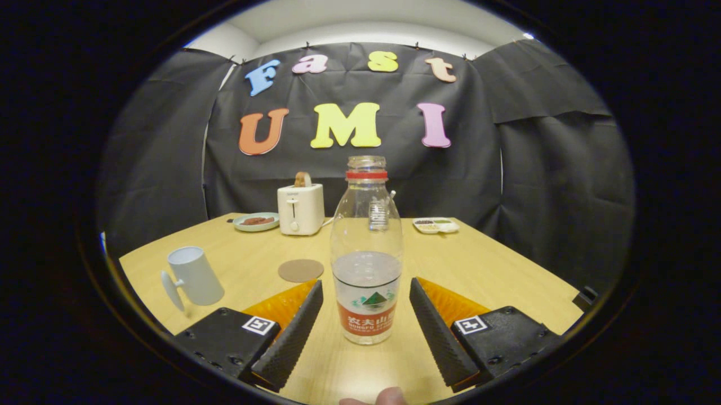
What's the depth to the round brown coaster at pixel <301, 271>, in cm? 36.4cm
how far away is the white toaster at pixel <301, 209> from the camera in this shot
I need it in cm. 54.8cm
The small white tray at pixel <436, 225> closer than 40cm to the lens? no
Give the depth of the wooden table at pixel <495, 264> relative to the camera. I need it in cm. 37.2cm
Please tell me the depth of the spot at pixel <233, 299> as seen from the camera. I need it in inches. 9.7in
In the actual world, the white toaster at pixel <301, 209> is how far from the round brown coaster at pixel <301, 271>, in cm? 24.8cm
